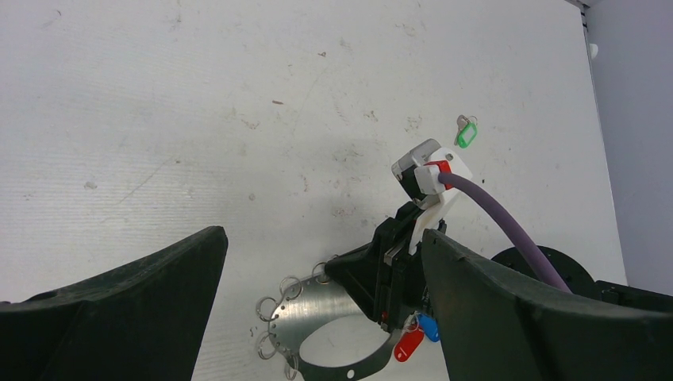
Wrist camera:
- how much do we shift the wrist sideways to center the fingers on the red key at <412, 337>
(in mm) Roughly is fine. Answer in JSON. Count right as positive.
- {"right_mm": 97}
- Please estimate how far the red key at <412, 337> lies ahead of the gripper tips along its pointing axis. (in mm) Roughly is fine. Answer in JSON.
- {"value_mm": 46}
